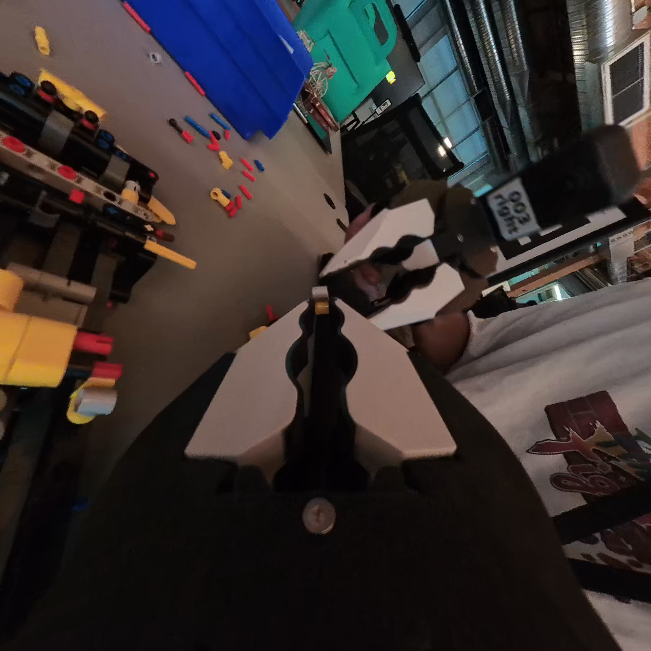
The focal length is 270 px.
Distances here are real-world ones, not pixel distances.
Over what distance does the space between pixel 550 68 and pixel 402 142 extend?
16.047ft

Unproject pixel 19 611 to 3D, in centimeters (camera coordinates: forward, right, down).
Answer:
(6.6, -7.4, 6.9)

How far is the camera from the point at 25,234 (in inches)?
4.58

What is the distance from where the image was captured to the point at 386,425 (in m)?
0.071

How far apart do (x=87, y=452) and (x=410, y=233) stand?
0.197 meters

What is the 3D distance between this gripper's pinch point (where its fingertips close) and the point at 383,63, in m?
1.285

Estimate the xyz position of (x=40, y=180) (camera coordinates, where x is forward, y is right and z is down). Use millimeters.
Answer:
(118, -123, -62)

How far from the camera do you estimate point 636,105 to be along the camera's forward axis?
2.608 metres

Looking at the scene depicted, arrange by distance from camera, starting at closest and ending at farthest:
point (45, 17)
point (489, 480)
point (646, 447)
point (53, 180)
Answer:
1. point (489, 480)
2. point (53, 180)
3. point (45, 17)
4. point (646, 447)

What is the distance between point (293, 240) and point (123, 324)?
0.752 feet

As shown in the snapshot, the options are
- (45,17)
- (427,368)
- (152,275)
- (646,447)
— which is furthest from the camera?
(646,447)

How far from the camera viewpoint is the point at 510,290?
4406mm

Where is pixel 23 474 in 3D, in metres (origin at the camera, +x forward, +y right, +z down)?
(0.084, -0.093, 0.046)

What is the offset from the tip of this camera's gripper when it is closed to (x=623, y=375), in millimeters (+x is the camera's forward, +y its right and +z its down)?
(94, 270, 60)

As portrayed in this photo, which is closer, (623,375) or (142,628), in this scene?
(142,628)

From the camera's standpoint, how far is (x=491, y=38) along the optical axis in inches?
166.64

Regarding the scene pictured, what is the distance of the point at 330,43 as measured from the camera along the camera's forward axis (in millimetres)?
934

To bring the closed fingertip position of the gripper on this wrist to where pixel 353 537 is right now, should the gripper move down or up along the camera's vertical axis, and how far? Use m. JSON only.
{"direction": "down", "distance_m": 0.051}

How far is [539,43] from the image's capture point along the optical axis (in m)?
3.831

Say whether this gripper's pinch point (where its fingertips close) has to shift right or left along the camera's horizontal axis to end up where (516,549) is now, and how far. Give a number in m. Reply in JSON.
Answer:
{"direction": "right", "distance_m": 0.034}

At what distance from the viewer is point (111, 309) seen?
0.136 metres

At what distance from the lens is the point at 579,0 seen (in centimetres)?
232.7

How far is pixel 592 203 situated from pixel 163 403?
0.258 m

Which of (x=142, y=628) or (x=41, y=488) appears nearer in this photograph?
(x=142, y=628)

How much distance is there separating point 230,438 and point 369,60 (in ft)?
4.433

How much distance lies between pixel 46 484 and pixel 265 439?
0.068m

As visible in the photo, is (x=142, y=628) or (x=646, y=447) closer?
(x=142, y=628)
